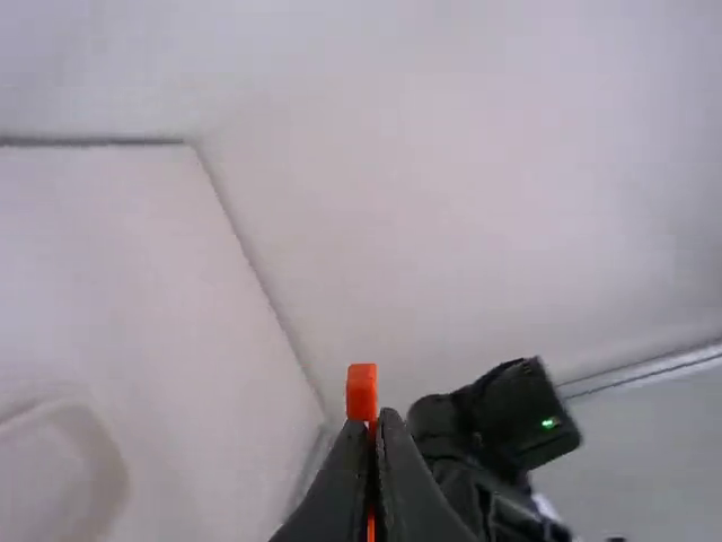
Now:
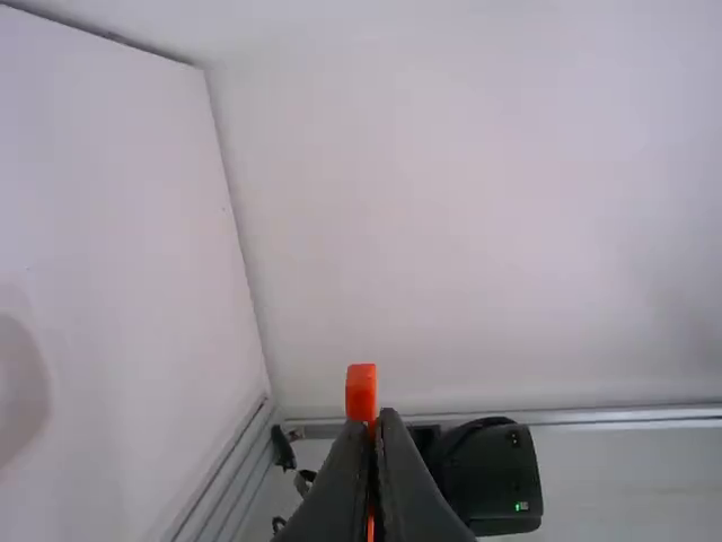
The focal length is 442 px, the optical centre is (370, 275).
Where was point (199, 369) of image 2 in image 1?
[253, 416]
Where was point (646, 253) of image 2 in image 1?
[651, 201]
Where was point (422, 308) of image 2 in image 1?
[448, 309]
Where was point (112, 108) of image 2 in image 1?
[123, 203]
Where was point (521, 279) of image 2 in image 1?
[535, 258]
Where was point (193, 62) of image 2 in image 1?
[183, 140]
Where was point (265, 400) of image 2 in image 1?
[323, 431]
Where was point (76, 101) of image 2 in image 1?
[91, 206]
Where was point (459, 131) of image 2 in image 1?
[437, 136]
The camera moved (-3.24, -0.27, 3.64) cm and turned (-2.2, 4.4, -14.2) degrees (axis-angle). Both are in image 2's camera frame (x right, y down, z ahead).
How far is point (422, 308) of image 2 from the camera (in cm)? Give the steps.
Match in image 1: (448, 309)
Lens distortion: small
Without the rotation = (448, 309) rotated by (2.2, -4.4, 14.2) degrees = (405, 306)
Parallax in x = 405 − 422 = -17 px
Pixels from centre = 405 − 370 = 35 px
Depth = (focal length × move right − pixels from centre × move ahead) / parallax = (442 × (-3.24) − 35 × 3.64) / (-17) = (-1432.08 − 127.4) / (-17) = -1559.48 / (-17) = 91.7 cm
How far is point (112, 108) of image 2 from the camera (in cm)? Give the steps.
Match in image 1: (123, 203)
Lens distortion: small
Without the rotation = (123, 203) rotated by (2.2, -4.4, 14.2) degrees = (103, 116)
Parallax in x = 103 − 112 = -9 px, too small to triangulate
Depth ≈ 58.7 cm
